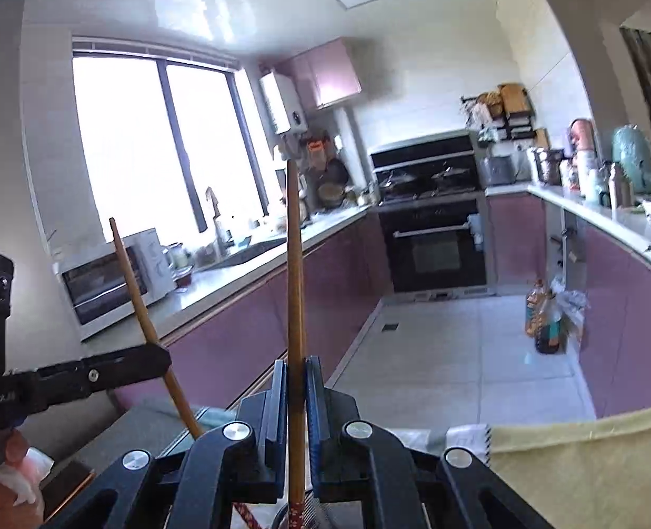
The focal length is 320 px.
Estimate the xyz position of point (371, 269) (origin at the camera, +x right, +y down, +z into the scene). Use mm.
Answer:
(358, 34, 2480)

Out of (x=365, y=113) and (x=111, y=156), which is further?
(x=365, y=113)

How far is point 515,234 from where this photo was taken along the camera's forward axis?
199.4 cm

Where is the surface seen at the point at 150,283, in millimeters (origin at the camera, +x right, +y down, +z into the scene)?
(-565, 54, 937)

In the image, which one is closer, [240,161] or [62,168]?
[62,168]

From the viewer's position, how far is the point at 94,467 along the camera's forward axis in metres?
0.335

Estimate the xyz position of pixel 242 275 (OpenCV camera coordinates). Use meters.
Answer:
(-0.288, 0.035, 1.104)

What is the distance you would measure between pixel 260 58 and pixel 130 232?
1.934 m

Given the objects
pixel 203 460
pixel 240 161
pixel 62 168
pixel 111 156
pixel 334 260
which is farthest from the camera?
pixel 240 161

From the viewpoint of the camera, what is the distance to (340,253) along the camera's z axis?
1942 millimetres

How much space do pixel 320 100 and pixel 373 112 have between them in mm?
487

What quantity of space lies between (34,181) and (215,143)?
1377 mm

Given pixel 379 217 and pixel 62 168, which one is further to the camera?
pixel 379 217

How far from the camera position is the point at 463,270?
2.245 m

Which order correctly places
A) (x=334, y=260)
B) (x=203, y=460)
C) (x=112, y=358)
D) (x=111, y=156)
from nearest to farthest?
(x=203, y=460) < (x=112, y=358) < (x=111, y=156) < (x=334, y=260)

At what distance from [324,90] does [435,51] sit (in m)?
1.055

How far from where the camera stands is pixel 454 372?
1.515 metres

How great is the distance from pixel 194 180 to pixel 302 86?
4.572ft

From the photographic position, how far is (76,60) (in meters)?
1.060

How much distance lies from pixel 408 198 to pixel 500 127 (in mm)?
1054

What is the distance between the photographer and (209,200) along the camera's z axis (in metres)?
1.464

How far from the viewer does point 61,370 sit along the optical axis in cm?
10.0

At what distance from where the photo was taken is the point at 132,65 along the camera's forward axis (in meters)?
1.401
